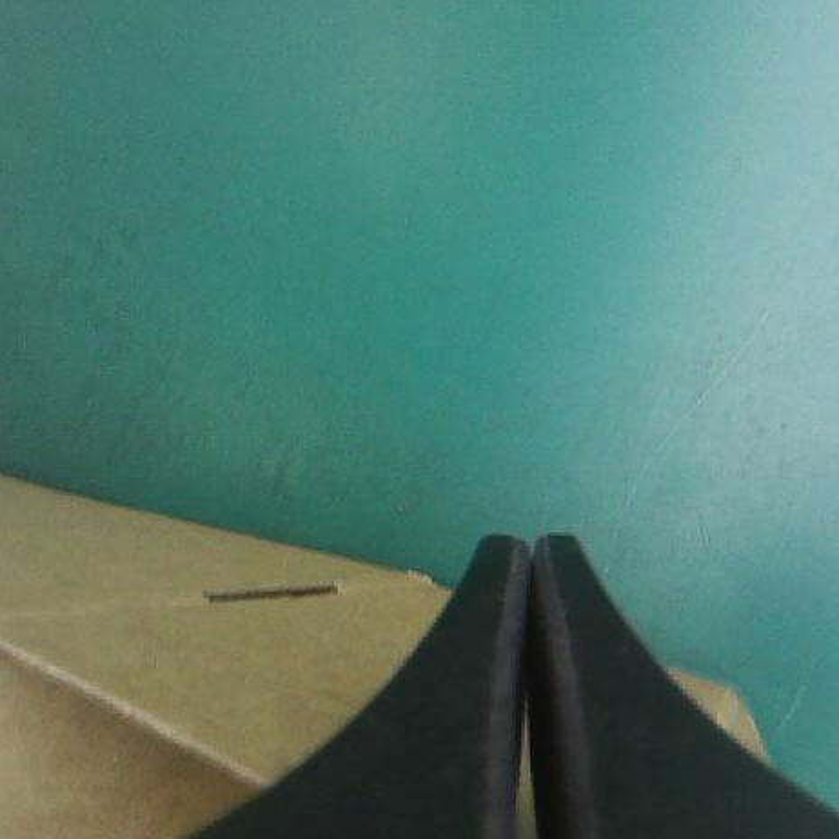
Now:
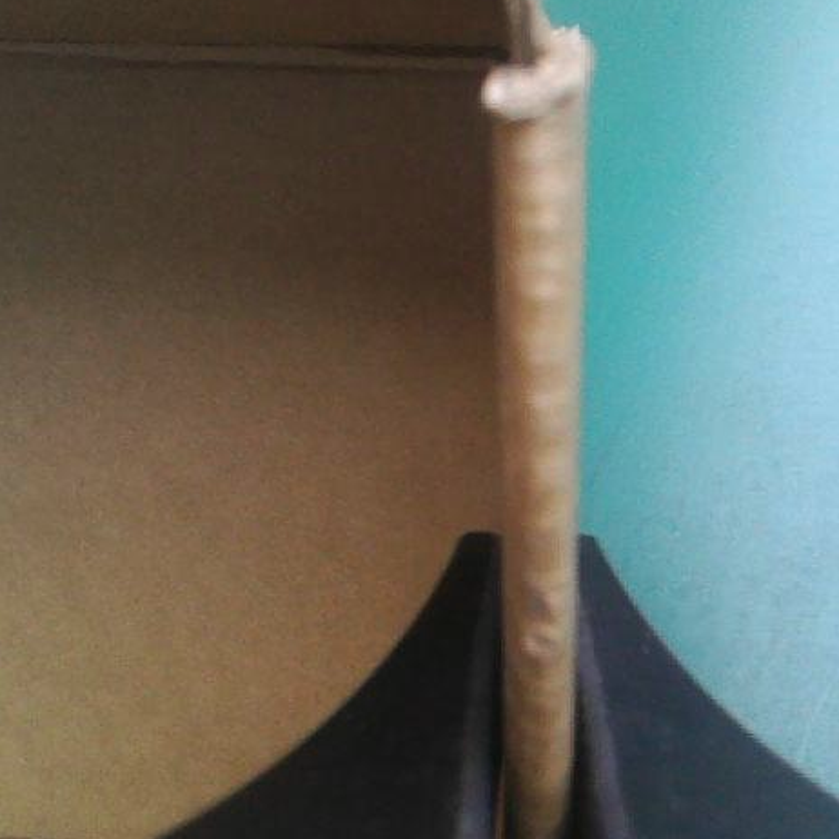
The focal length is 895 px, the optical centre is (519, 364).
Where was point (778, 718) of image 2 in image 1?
[623, 521]
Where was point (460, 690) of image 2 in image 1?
on the gripper
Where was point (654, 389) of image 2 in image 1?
[553, 269]
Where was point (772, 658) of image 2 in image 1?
[623, 480]
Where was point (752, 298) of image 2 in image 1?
[636, 184]
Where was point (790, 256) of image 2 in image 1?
[671, 141]
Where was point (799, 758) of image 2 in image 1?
[634, 547]
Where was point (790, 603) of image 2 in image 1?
[640, 441]
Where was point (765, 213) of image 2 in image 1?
[654, 96]
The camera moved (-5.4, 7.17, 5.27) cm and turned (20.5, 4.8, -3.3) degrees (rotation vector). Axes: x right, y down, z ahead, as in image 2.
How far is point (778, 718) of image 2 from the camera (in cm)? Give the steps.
Same point in image 1: (623, 521)
Lens distortion: small
With the camera's turn undone = (623, 521) rotated by (-20.5, -4.8, 3.3) degrees = (536, 892)
Shift in x = 536 − 778 = -242 px
Pixels from centre = 536 − 519 = 17 px
Depth = (focal length × move right − pixels from centre × move ahead) / shift = (895 × (-5.4) − 17 × 5.27) / (-242) = (-4833 − 89.59) / (-242) = -4922.59 / (-242) = 20.3 cm
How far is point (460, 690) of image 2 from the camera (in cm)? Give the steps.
Same point in image 1: it moves with the camera, so can't triangulate
Depth by eye ≈ 8.1 cm
